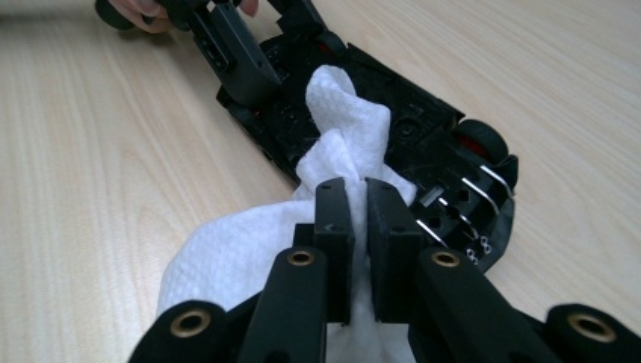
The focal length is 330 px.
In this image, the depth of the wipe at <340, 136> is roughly 3.8 in.
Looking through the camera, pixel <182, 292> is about 3.6 in away.
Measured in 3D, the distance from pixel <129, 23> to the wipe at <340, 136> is 7.9 in.
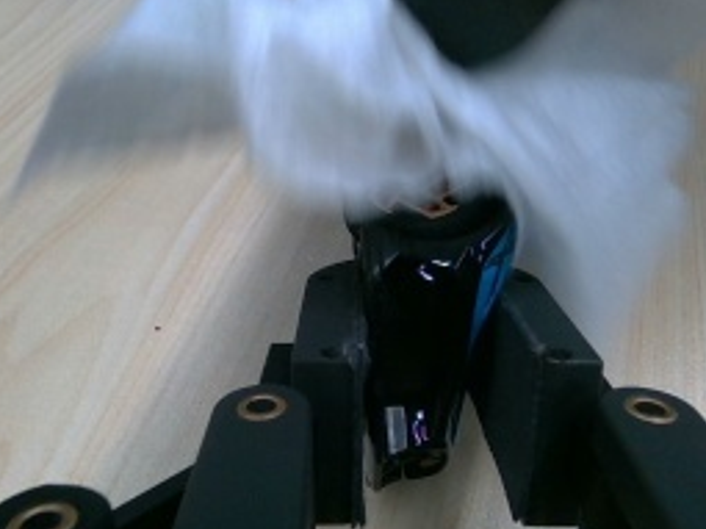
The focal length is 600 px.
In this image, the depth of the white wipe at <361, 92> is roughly 3.0 in.
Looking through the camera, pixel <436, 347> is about 3.1 in away.
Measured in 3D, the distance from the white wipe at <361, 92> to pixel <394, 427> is 1.8 in.
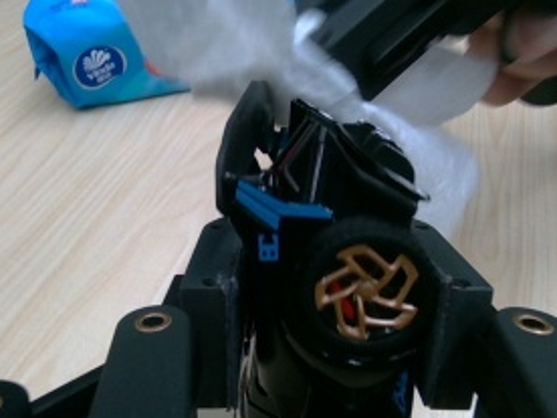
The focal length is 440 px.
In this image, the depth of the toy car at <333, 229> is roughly 3.0 in.
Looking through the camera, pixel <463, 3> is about 4.3 in away.
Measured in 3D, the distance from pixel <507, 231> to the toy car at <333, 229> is 8.0 in.
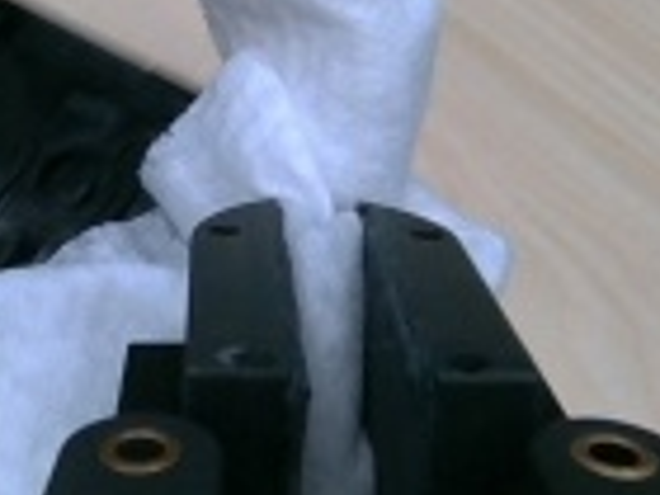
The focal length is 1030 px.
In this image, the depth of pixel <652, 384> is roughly 6.9 in.
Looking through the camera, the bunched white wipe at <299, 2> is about 4.0 in away.
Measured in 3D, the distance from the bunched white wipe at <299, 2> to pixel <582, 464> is 2.1 in.
